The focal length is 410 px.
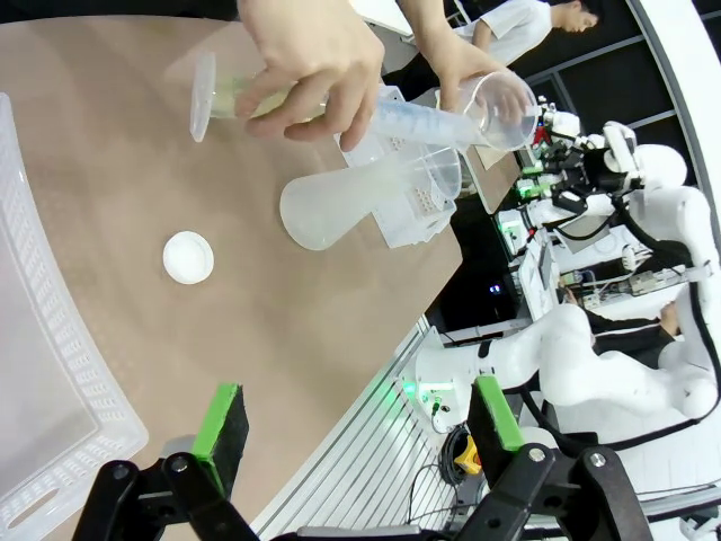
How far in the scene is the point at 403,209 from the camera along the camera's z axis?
26.31 inches

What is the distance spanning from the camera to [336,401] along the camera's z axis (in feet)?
1.674

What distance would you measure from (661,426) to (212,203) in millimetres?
3341

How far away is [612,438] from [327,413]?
310.4cm

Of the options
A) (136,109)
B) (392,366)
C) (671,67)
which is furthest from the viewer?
(671,67)

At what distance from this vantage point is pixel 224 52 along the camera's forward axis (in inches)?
20.08

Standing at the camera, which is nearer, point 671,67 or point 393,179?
point 393,179

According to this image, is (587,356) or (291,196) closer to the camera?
(291,196)

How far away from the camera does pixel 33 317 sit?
253 millimetres

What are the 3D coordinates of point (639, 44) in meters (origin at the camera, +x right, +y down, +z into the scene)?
(3.181, -2.643, 3.260)

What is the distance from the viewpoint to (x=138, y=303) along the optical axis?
339 mm

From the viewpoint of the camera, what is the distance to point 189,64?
45.3 cm

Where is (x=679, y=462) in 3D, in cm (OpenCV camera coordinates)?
(228.6, 131.1, 201.9)

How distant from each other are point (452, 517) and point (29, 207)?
105.7 centimetres

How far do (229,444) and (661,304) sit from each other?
5.228 metres

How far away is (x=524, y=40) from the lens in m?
1.541

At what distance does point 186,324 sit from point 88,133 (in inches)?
8.66

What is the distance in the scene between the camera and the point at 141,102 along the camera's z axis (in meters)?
0.384

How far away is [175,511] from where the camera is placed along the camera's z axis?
9.0 cm

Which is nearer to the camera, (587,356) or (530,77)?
(587,356)

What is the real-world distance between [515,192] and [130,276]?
2.441 metres

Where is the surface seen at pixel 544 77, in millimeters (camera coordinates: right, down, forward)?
(2166, -2333, 3995)

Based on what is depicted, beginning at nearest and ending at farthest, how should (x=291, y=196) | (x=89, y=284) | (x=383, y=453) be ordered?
(x=89, y=284), (x=291, y=196), (x=383, y=453)
